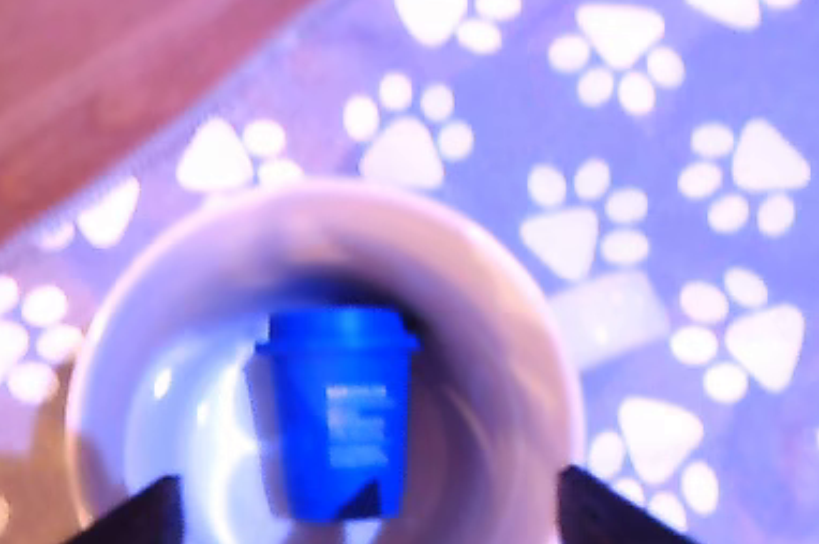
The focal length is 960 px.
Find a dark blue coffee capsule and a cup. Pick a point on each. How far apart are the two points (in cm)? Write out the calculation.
Dark blue coffee capsule: pixel (339, 412), depth ≈ 19.4 cm
Cup: pixel (112, 354), depth ≈ 15.8 cm
Difference in the image plane ≈ 4.0 cm
Depth difference = 19.4 − 15.8 = 3.6 cm
Straight-line distance = √(difference in the image plane² + depth difference²) = √(4.0² + 3.6²) = 5.4 cm
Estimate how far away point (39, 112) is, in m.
0.25
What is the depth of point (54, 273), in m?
0.23
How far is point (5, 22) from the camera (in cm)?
25.5
